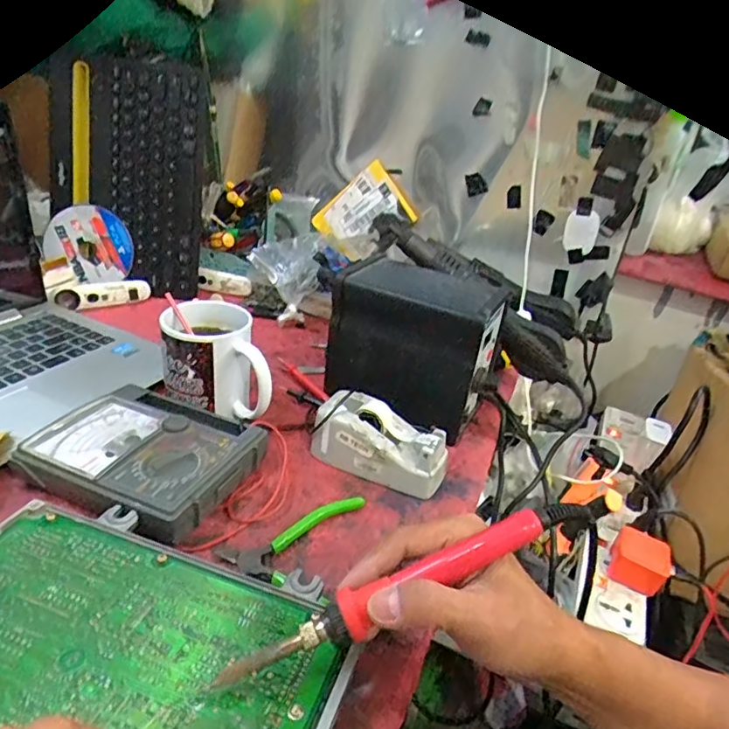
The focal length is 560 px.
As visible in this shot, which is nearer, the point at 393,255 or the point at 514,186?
the point at 393,255

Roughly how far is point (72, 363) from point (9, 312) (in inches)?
5.71

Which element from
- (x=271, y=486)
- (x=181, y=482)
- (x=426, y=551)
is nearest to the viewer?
(x=426, y=551)

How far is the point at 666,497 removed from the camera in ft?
2.178

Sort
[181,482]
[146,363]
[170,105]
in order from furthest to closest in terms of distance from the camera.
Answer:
1. [170,105]
2. [146,363]
3. [181,482]

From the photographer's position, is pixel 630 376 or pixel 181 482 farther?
pixel 630 376

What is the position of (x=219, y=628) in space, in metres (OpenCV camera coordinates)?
(-0.081, 0.147, 0.310)

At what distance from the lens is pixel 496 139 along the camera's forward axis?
2.496 ft

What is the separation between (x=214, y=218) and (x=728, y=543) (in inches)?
30.41

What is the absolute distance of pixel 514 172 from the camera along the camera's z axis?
758 mm

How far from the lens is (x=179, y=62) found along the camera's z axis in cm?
70.9

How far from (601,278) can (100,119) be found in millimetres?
690

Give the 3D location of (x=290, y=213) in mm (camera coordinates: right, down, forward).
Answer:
(-120, -246, 906)

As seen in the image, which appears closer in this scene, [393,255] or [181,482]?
[181,482]

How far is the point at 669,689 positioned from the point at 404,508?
0.211 meters

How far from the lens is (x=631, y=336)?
0.901 m

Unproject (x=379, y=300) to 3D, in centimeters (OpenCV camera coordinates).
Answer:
(1.4, -6.0, 51.7)

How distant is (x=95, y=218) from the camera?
732mm

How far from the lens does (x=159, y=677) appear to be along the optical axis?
0.925 ft

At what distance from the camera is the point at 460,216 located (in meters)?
0.807

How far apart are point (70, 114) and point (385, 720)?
765 mm

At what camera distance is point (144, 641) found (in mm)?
300

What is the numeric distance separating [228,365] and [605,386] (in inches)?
30.32
